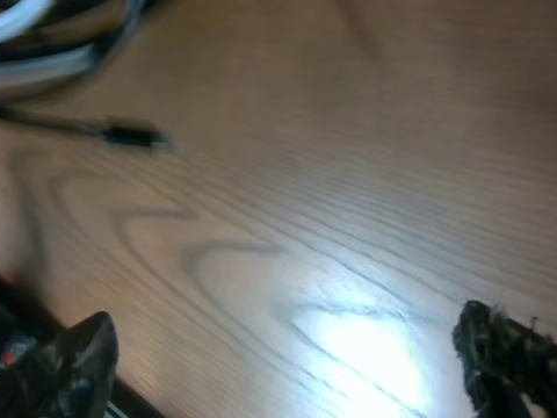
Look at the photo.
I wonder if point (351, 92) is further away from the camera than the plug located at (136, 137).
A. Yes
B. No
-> B
